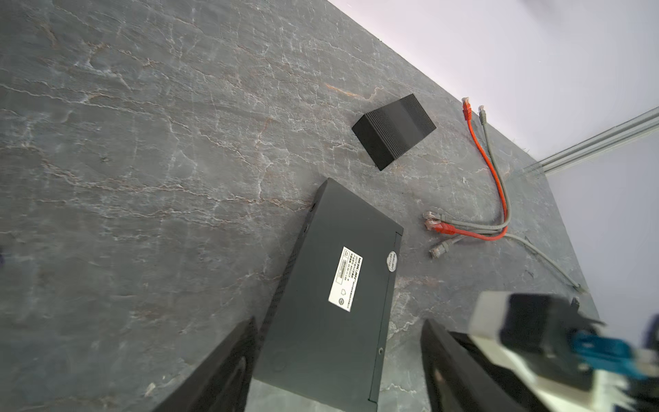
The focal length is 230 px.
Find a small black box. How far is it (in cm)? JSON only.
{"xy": [392, 127], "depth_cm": 30.8}
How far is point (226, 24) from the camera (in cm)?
26.6
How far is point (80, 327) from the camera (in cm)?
13.2
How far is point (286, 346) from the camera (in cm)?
15.8
